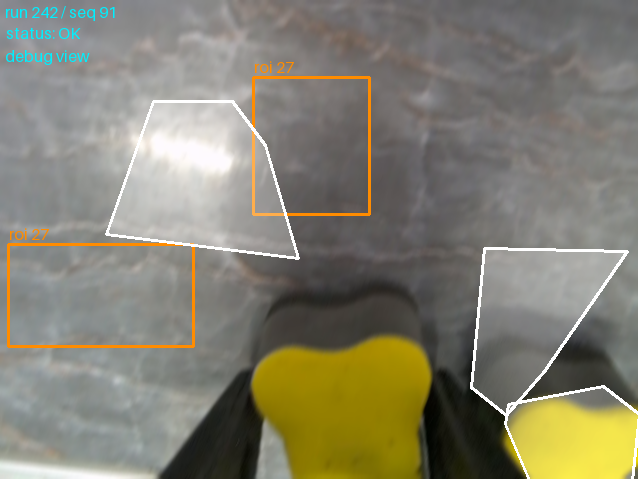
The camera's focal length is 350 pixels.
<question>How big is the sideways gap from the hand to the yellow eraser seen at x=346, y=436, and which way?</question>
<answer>0.1 cm right</answer>
